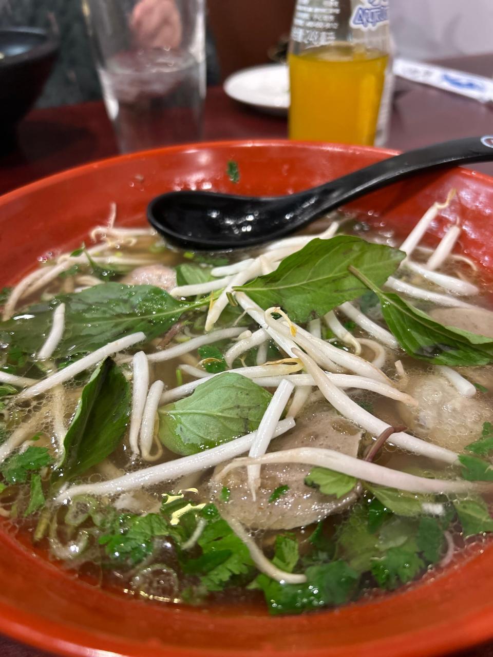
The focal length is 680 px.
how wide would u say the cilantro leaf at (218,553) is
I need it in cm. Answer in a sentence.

The width across the cilantro leaf at (218,553) works out to 2.3 centimeters.

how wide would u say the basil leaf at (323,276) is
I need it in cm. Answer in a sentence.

The width across the basil leaf at (323,276) works out to 2.5 centimeters.

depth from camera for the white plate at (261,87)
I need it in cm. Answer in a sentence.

Along the camera's viewing axis, the white plate at (261,87) is 48.8 centimeters out.

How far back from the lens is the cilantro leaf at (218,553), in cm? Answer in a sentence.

The cilantro leaf at (218,553) appears at a camera distance of 18.5 centimeters.

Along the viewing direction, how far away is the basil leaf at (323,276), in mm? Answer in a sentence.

The distance between the lens and the basil leaf at (323,276) is 243 millimeters.

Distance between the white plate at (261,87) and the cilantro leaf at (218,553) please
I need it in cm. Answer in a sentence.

The actual distance between the white plate at (261,87) and the cilantro leaf at (218,553) is close to 38.3 centimeters.

